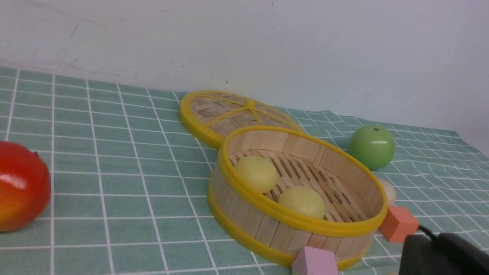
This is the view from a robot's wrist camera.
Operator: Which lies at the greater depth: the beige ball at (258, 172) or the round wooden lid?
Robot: round wooden lid
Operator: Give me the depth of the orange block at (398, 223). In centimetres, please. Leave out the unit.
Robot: 55.8
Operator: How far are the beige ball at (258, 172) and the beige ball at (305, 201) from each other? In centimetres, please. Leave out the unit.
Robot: 6.5
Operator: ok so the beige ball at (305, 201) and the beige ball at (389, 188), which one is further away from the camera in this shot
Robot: beige ball at (389, 188)
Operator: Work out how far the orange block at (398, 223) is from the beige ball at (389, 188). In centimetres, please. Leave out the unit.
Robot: 8.5
